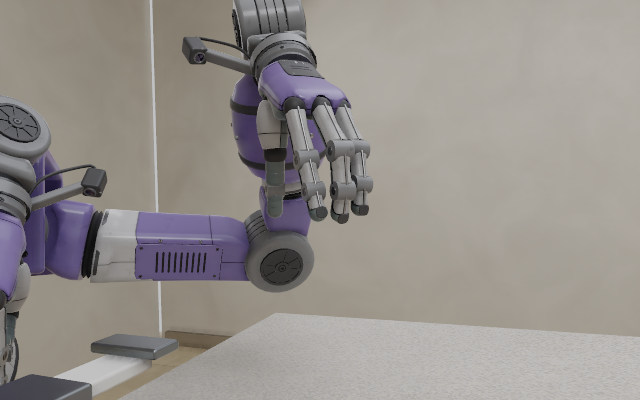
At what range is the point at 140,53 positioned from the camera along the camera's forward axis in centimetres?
304.5

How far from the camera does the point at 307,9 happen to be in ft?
8.657

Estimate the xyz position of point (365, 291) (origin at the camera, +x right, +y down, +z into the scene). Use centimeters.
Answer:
(26.2, 52.7, 252.1)

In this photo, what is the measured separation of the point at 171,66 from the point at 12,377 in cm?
264.2

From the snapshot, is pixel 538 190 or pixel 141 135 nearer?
pixel 538 190

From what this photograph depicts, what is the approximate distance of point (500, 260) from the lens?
226.4 centimetres

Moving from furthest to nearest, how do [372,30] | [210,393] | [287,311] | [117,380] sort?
[287,311], [372,30], [210,393], [117,380]

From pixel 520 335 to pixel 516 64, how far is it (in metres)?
1.942

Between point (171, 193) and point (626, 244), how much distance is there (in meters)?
2.651

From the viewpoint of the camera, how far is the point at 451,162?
2348 millimetres

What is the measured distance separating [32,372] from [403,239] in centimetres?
206.9

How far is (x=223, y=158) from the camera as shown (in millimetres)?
2855

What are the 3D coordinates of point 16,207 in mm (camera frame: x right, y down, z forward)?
(-253, 6, 365)

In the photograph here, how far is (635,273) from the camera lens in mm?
2056

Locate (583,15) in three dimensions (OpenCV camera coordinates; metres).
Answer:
(1.279, -0.896, 2.125)

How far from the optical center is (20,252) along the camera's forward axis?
1.126ft

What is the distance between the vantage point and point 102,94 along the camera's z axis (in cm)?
273.0

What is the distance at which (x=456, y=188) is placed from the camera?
2340 mm

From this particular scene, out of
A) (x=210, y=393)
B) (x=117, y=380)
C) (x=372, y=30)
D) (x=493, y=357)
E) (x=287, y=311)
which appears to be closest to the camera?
(x=117, y=380)

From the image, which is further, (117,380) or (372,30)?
(372,30)

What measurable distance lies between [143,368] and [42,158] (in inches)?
12.78

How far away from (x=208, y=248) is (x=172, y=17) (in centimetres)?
291.3

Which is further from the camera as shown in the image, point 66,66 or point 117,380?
point 66,66
